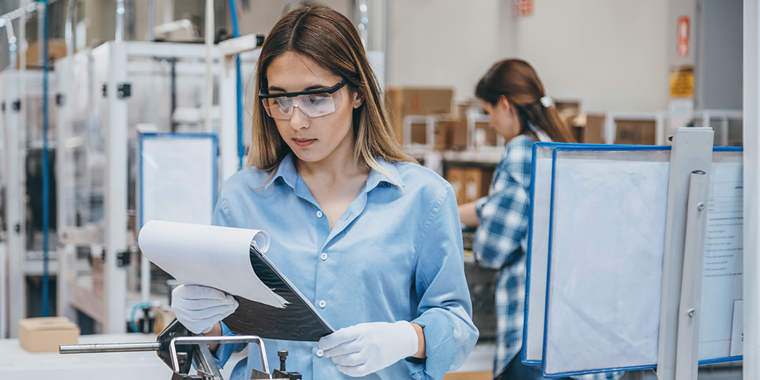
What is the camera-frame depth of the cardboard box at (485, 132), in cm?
543.0
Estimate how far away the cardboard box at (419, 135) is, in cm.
608.6
